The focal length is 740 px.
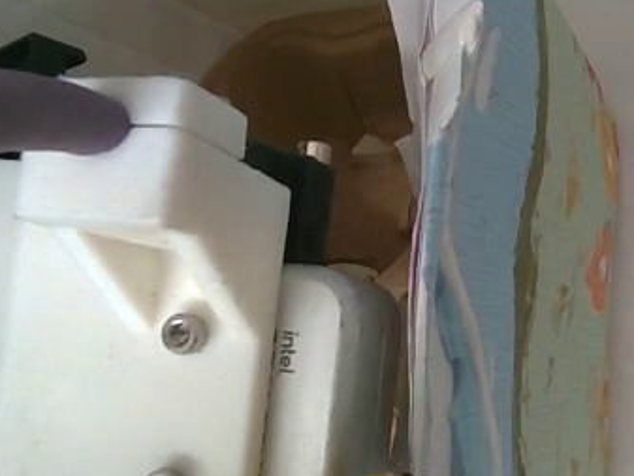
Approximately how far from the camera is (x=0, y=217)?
0.124m

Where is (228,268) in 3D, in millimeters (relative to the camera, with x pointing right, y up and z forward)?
(-11, -4, 96)

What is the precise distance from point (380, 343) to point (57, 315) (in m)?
0.048

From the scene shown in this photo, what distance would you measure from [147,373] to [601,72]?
11.81 inches

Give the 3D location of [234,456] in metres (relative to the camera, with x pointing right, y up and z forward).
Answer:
(-0.011, -0.029, 0.100)

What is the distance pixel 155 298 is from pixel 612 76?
29.9 centimetres

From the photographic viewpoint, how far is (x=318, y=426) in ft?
0.330

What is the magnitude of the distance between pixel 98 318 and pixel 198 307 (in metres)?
0.019

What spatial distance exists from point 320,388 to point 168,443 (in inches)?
0.89

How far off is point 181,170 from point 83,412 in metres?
0.043

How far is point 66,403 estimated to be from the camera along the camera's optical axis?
4.45 inches

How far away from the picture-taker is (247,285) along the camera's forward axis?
0.098m

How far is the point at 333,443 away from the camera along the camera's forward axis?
0.101 metres

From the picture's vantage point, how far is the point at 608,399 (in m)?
0.307

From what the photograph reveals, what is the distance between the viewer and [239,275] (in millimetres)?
97

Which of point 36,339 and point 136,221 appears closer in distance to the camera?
point 136,221

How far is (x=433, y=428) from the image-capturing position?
9.2 cm

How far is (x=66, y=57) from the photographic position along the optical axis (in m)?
0.140

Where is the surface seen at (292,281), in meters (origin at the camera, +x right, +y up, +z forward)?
(-0.003, -0.006, 0.106)

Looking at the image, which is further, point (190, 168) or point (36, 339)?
point (36, 339)
